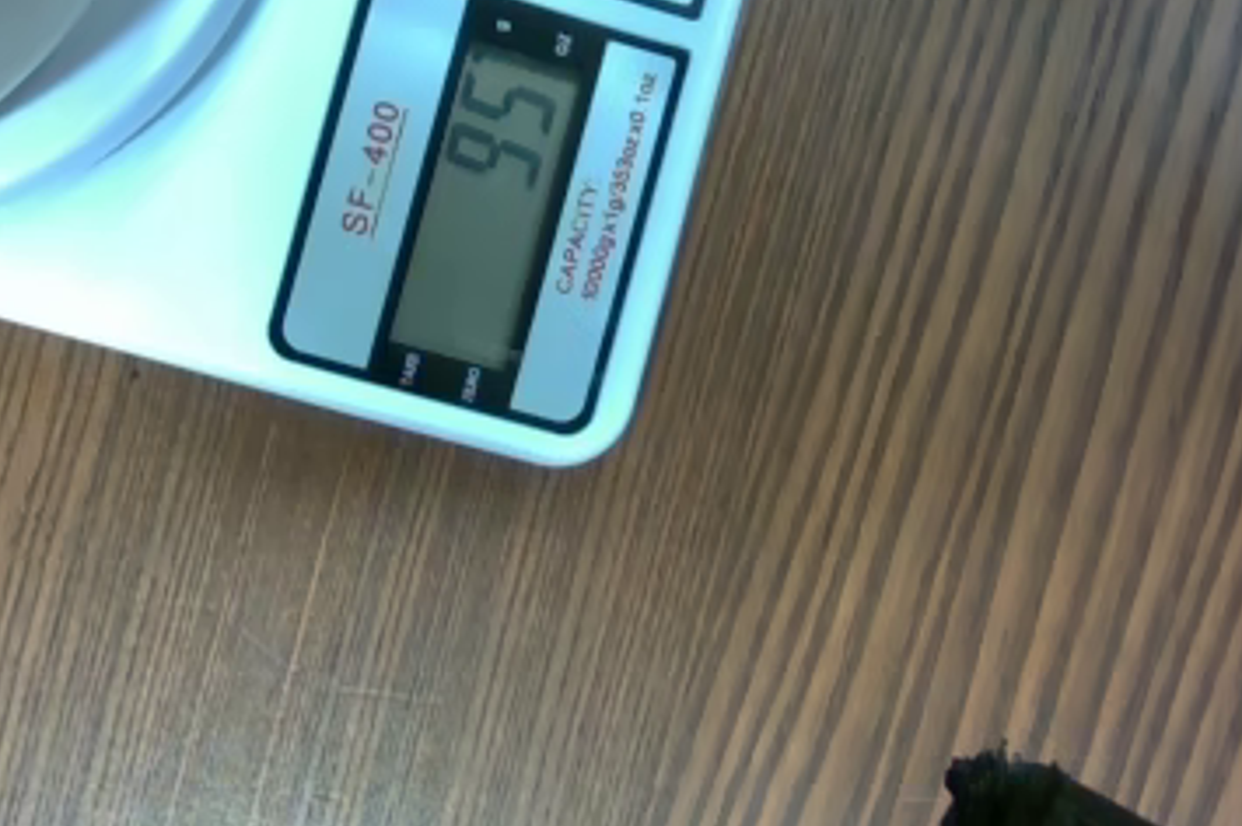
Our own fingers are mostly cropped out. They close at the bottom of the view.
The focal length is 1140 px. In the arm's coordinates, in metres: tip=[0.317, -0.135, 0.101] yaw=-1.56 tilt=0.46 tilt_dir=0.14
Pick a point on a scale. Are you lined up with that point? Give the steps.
Scale: at (327, 183)
Going straight down, the gripper lands at: (492, 594)
Error right in the picture ≈ -0.027 m
Error up in the picture ≈ 0.070 m
Picture right, in the arm's axes = (cos(yaw), sin(yaw)) = (cos(-1.56), sin(-1.56)) = (0.011, -1.000)
Picture up, in the arm's axes = (-sin(yaw), cos(yaw)) = (1.000, 0.011)
Move = error right × picture right + error up × picture up = -0.027 × (0.011, -1.000) + 0.070 × (1.000, 0.011) = (0.070, 0.028) m
Target = tip + move = (0.317, -0.135) + (0.070, 0.028) = (0.387, -0.107) m
Length of the move = √(0.070² + 0.028²) = 0.075 m
Lined up (within 0.02 m)? 0.075 ≥ 0.02, so no
